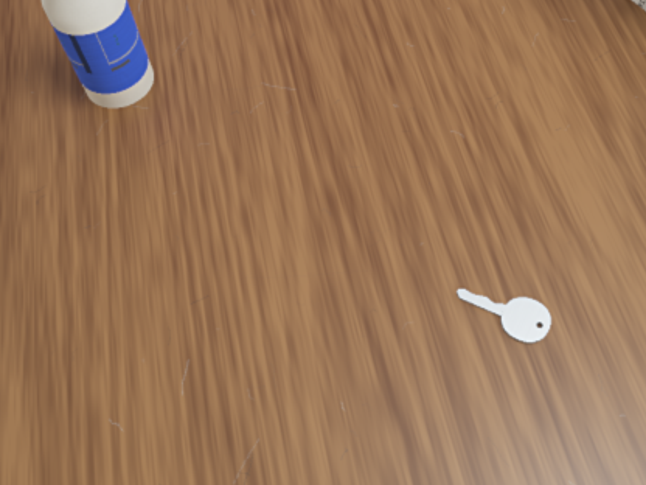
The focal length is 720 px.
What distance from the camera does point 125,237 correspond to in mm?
453

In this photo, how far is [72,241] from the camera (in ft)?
1.487

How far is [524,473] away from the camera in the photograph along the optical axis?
1.212ft

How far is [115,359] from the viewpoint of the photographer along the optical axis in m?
0.412
